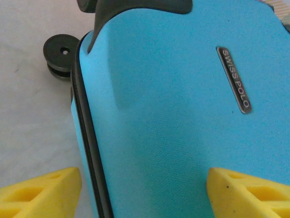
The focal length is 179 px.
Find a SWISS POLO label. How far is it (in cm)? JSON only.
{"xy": [233, 79], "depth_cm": 13.3}
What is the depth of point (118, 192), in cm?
10.5
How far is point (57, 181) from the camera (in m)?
0.073
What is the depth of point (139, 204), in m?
0.098
